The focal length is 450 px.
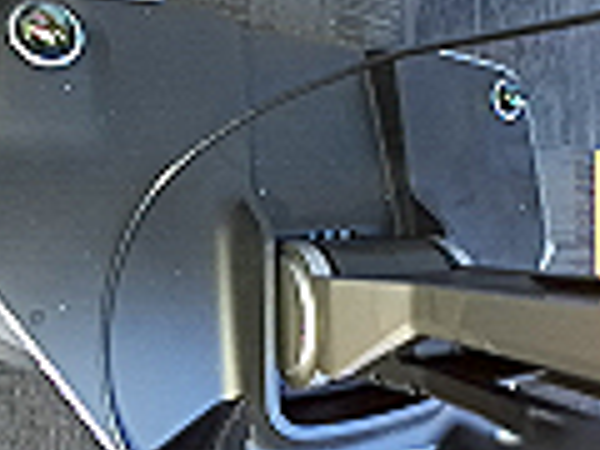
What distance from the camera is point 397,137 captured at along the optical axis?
0.537 meters

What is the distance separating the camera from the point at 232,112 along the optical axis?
44.3cm

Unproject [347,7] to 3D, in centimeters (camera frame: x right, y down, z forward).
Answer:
(8.7, -40.0, 82.8)

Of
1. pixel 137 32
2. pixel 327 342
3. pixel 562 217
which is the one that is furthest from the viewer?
pixel 562 217

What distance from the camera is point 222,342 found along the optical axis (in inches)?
15.49

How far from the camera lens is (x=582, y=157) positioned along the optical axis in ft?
3.677

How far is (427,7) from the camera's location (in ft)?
2.993

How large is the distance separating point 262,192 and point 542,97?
89.6 cm

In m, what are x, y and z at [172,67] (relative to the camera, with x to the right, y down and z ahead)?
(-0.120, -0.148, 0.423)

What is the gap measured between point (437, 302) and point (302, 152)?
282 millimetres

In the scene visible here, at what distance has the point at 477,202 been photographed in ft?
1.851

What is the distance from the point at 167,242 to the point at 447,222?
32.7cm

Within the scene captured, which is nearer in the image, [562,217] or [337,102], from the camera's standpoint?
[337,102]

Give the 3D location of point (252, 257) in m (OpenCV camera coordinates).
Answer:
(-0.042, 0.029, 0.395)

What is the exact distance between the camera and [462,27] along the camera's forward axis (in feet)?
3.125

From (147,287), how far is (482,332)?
267 mm

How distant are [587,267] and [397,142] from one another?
0.866 meters

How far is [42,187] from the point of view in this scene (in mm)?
358

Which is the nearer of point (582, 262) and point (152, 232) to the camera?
point (152, 232)

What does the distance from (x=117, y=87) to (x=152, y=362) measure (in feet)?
0.786

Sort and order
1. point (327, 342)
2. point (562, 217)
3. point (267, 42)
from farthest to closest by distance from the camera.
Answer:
point (562, 217)
point (267, 42)
point (327, 342)

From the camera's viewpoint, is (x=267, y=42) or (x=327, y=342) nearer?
(x=327, y=342)

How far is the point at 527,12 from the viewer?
1045 mm
